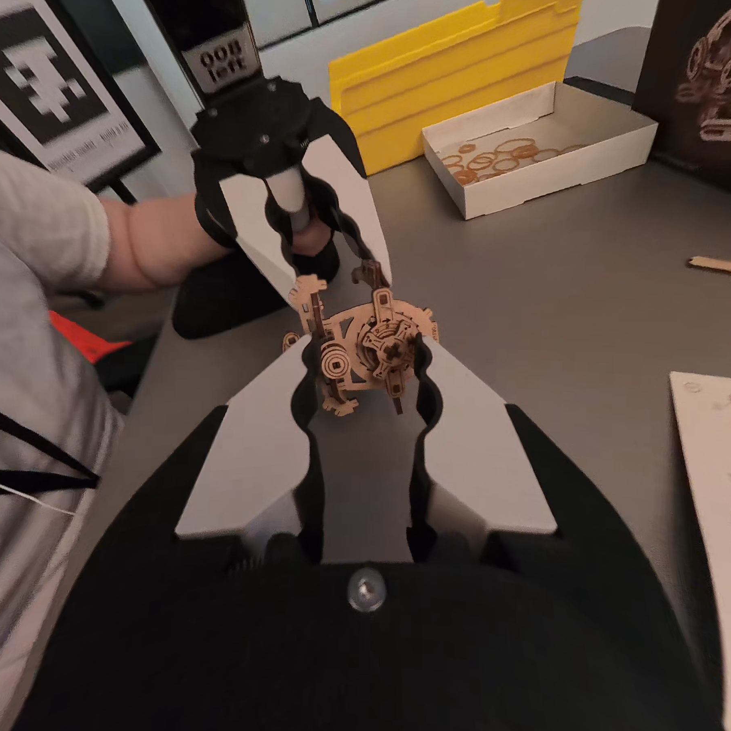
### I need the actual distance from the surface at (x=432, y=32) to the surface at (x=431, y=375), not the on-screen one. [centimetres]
Approximately 64.0 cm

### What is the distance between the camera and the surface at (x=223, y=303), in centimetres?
Approximately 32.6 cm

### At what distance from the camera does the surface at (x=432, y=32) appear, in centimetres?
Approximately 48.5 cm

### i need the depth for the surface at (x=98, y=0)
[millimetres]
Approximately 881 mm

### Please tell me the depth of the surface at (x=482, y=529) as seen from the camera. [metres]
Approximately 0.063 m

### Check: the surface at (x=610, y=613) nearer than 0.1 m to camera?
Yes

